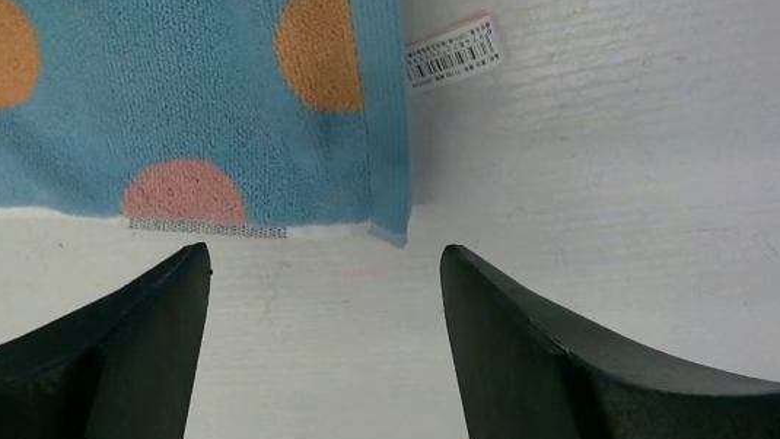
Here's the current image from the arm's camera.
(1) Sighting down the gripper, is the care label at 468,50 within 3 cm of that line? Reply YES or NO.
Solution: NO
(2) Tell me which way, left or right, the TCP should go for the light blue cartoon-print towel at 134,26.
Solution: left
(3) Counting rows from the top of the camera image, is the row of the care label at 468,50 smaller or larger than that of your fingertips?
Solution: smaller
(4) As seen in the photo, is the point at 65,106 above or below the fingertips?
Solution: above
